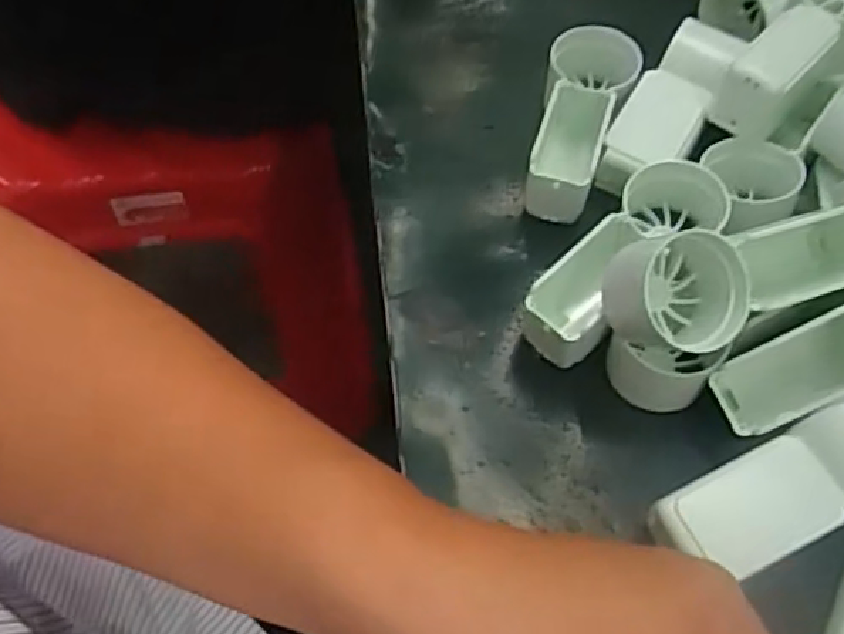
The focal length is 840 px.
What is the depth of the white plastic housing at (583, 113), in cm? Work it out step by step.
Edge pixels: (604, 25), (555, 223)
Real span: about 9.1 cm
Apparent span = sqrt((604 - 555)^2 + (223 - 25)^2) = 204 px
Depth = focal length * real span / apparent span = 840 * 9.1 / 204 = 37.5 cm
